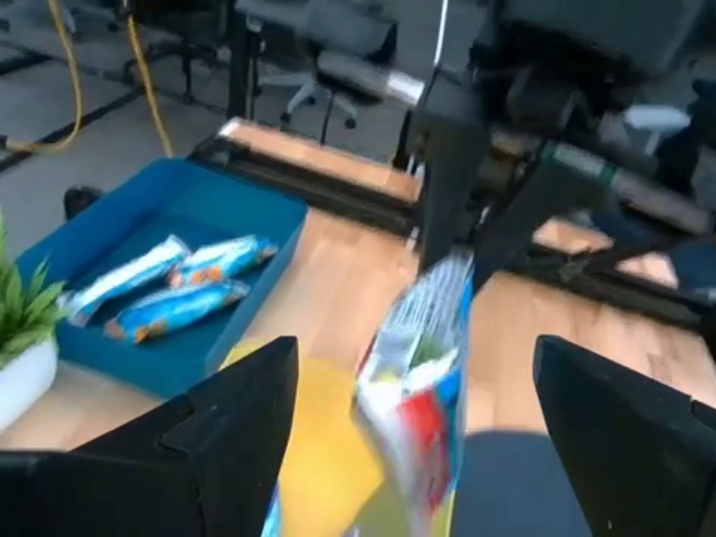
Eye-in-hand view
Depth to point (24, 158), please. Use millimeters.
2040 millimeters.
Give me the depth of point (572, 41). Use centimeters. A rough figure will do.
About 13 centimeters.
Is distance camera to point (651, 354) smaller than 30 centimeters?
No.
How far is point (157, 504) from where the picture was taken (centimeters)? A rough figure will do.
That's 5 centimeters.
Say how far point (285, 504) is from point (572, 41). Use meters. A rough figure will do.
0.35 meters or so.
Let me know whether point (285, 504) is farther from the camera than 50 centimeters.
No.
